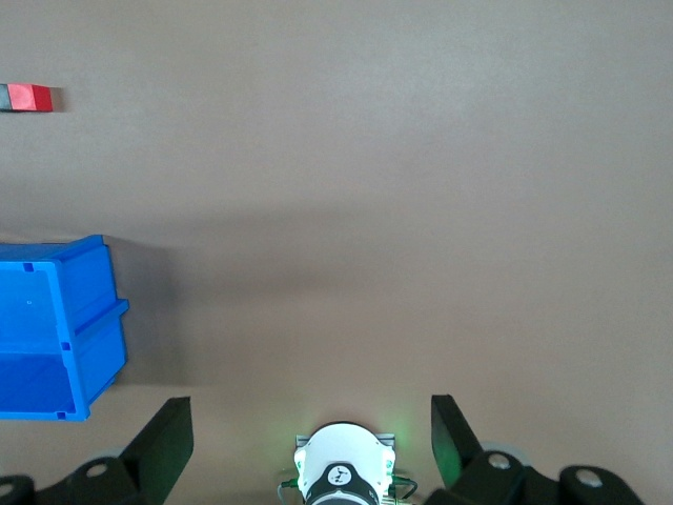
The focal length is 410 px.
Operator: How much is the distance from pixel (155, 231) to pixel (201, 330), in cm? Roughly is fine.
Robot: 19
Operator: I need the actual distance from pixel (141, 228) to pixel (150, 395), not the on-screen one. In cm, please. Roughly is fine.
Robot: 32
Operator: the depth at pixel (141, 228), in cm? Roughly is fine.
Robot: 67
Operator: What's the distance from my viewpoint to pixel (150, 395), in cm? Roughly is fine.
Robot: 76
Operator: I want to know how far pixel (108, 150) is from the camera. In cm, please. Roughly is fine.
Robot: 64
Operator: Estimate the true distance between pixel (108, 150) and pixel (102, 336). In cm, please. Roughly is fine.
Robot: 30
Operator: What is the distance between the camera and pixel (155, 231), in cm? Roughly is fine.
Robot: 67
